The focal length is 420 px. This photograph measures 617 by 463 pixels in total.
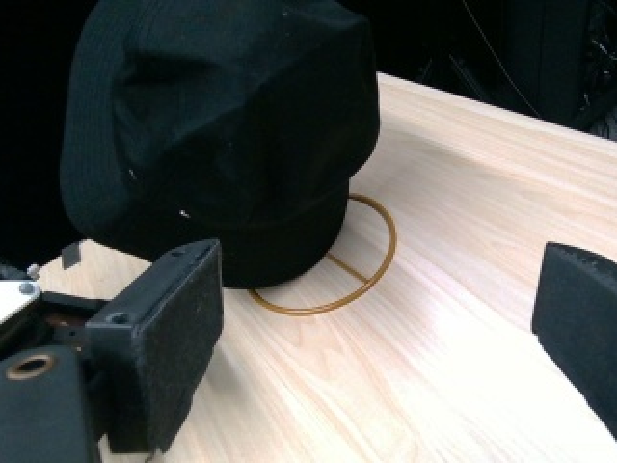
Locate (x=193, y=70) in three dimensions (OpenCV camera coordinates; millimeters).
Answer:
(-62, -88, 234)

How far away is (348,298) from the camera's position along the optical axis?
0.362 meters

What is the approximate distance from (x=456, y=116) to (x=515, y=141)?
91 mm

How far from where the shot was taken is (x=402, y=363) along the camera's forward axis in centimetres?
30.7

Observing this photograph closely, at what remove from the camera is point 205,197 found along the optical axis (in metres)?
0.271

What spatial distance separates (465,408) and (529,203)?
20.1cm

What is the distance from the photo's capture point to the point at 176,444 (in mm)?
323

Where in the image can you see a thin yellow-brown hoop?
(367,265)

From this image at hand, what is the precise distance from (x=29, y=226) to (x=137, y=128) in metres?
1.026

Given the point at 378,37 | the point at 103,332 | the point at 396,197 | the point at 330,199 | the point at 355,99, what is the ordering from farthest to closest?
the point at 378,37 > the point at 396,197 > the point at 330,199 > the point at 355,99 > the point at 103,332

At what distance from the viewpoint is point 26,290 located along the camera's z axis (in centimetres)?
25.6

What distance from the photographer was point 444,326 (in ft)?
1.036

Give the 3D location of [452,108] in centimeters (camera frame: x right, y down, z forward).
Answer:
(18.2, -15.5, 51.7)

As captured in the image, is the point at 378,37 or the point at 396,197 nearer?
the point at 396,197

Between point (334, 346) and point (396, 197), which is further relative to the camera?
point (396, 197)

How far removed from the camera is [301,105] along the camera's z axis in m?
0.244

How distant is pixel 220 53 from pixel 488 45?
4.489 ft

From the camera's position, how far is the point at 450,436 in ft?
0.861
